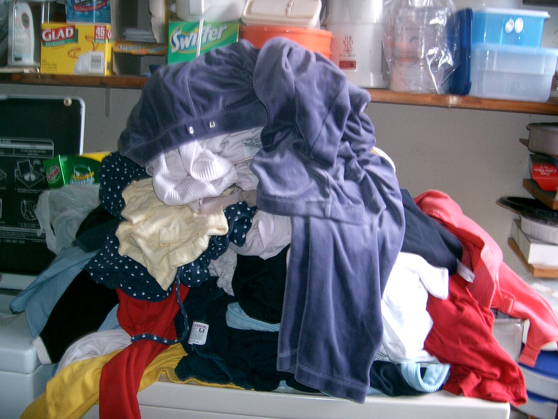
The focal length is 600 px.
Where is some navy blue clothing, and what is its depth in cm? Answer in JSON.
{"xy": [296, 189], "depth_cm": 113.3}
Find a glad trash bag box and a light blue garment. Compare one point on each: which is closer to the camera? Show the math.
Glad trash bag box: pixel (76, 49), depth ≈ 158.4 cm
Light blue garment: pixel (50, 287), depth ≈ 135.9 cm
Depths: 135.9 < 158.4
Answer: light blue garment
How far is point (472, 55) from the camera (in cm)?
153.9
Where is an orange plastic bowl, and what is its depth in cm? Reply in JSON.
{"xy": [292, 33], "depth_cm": 143.8}
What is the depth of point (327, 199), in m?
1.140
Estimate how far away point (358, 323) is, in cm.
114.4
